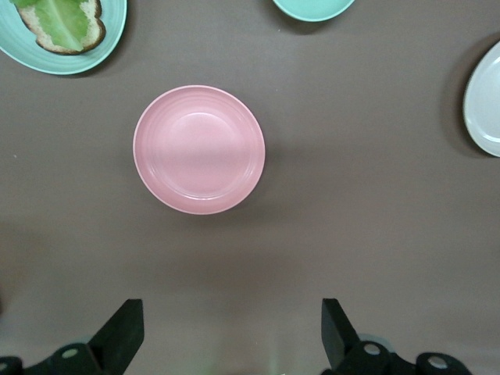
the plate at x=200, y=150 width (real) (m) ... 0.197
